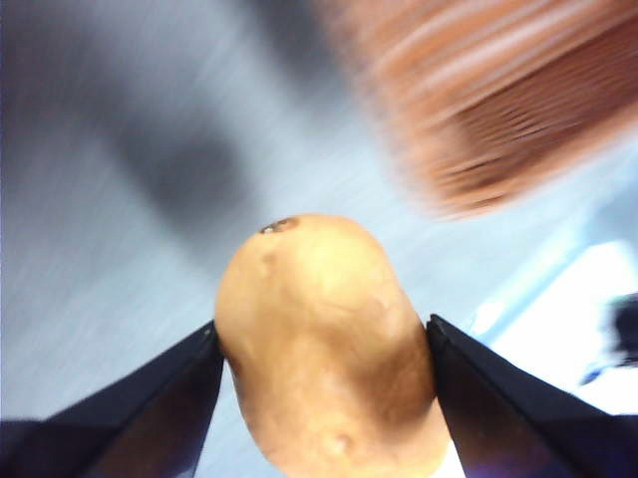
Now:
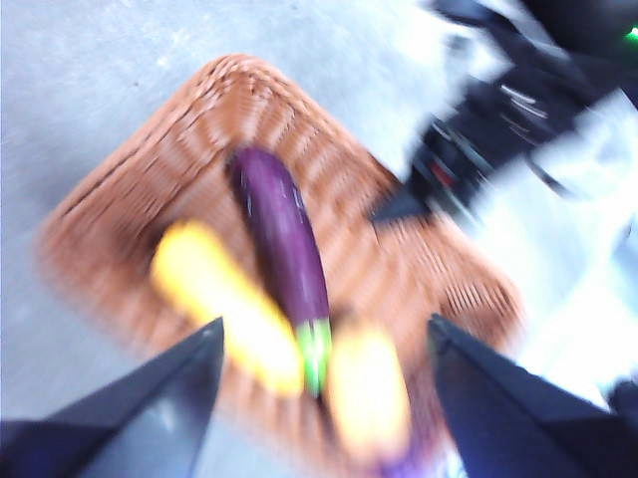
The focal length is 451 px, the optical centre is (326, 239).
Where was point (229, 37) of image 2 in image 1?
out of view
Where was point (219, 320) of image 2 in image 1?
moved
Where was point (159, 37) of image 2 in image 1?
out of view
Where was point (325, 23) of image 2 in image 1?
out of view
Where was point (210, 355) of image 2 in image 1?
on the gripper
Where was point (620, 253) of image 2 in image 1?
out of view
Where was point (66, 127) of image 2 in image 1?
out of view
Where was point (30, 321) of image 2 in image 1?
out of view
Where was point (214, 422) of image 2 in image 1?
on the gripper
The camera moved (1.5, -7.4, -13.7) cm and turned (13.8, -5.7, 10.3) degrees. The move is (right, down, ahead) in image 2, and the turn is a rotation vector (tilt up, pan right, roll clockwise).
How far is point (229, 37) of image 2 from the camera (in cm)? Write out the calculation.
In image 1: out of view, so can't triangulate
Depth by eye ≈ 50.1 cm
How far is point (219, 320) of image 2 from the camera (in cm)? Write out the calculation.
In image 1: it moved, so can't triangulate
Depth by eye ≈ 10.9 cm
